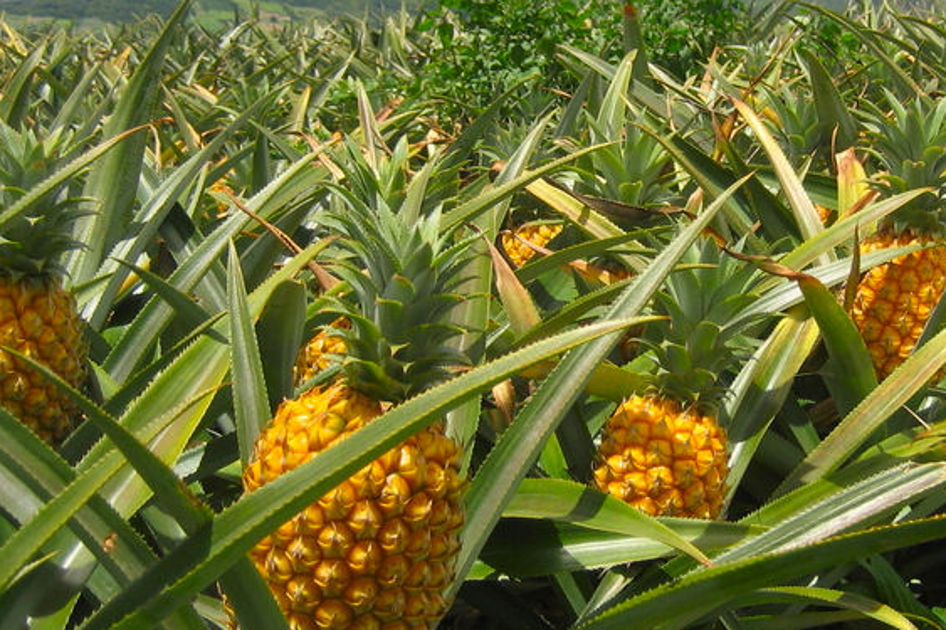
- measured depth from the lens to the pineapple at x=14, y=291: 1.070 m
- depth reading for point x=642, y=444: 1.066 m
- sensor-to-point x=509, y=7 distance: 1.206 m
